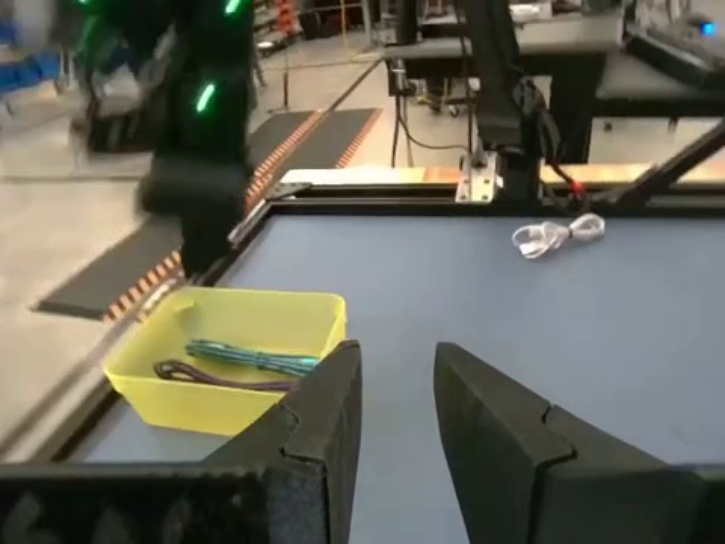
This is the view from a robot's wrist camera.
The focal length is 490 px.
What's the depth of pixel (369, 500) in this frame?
Approx. 351 millimeters
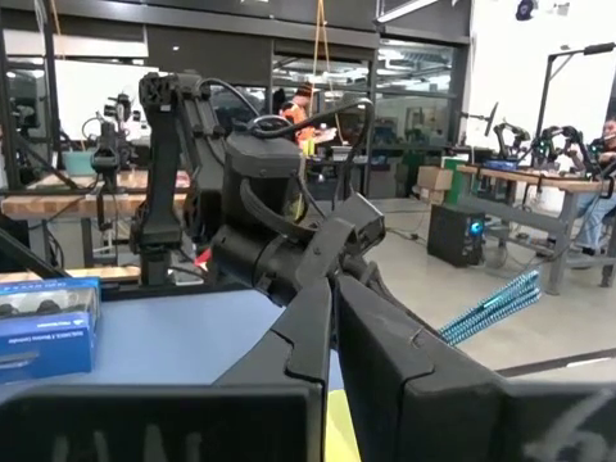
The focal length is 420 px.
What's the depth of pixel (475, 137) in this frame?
Approx. 4395 millimeters
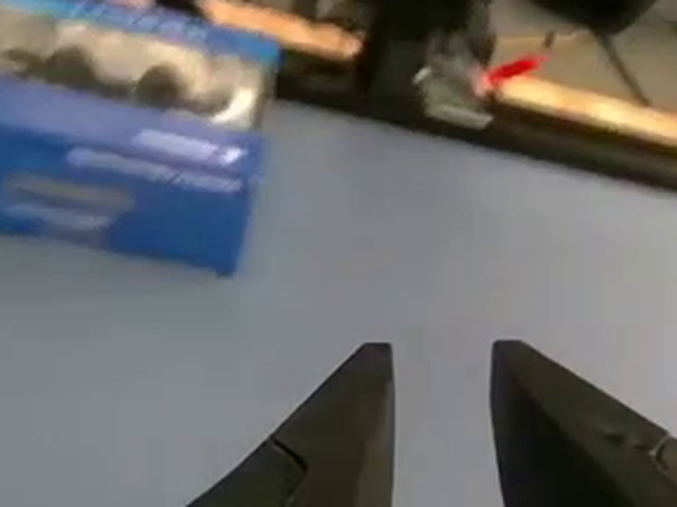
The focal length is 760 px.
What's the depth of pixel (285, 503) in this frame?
Approx. 63 millimeters
